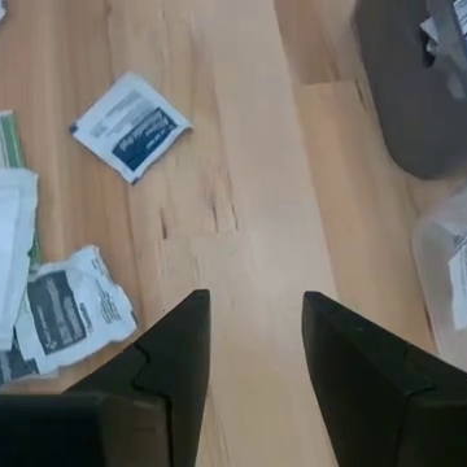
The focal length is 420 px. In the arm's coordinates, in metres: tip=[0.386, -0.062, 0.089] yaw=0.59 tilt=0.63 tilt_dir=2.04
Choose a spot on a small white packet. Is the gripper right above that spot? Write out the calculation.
Small white packet: at (131, 127)
Spot straight below the gripper: (221, 326)
Error right in the image ≈ -0.048 m
Error up in the image ≈ 0.102 m
Image right, in the arm's axes = (cos(yaw), sin(yaw)) = (cos(0.59), sin(0.59)) = (0.831, 0.556)
Image up, in the arm's axes = (-sin(yaw), cos(yaw)) = (-0.556, 0.831)
Move = error right × image right + error up × image up = -0.048 × (0.831, 0.556) + 0.102 × (-0.556, 0.831) = (-0.097, 0.058) m
Goal = tip + move = (0.386, -0.062) + (-0.097, 0.058) = (0.289, -0.004) m
Distance to move = √((-0.097)² + 0.058²) = 0.113 m
Lined up (within 0.02 m)? 0.113 ≥ 0.02, so no
